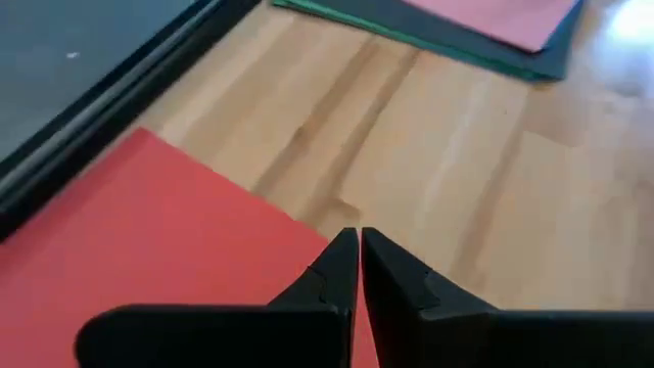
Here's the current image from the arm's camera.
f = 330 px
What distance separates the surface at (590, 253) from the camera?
23.9 cm

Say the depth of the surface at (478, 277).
23.4 cm

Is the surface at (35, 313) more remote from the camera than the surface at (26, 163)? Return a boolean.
False

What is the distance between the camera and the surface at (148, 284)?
24.0 cm

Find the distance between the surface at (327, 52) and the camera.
34.9 cm

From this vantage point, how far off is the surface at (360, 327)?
22.2 cm

